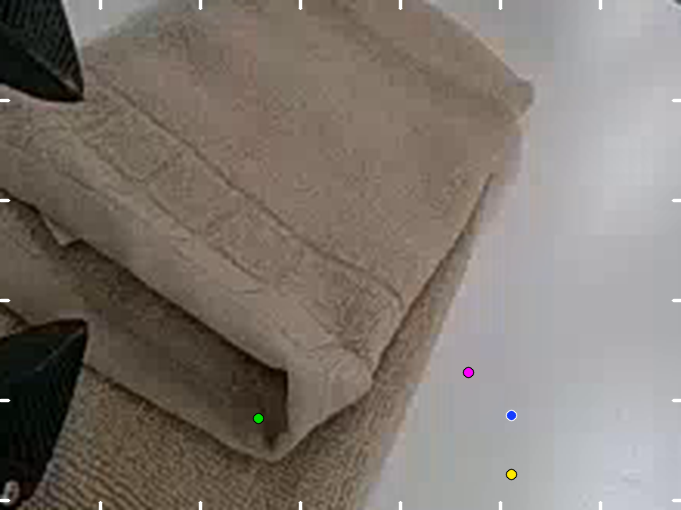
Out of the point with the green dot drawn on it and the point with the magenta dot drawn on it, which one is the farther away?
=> The point with the magenta dot drawn on it.
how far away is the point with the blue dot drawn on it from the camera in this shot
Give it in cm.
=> 27.1 centimeters.
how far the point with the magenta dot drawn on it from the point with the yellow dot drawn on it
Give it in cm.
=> 4.1 centimeters.
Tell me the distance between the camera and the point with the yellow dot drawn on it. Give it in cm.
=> 25.5 centimeters.
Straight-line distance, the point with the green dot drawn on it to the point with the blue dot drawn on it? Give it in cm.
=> 11.1 centimeters.
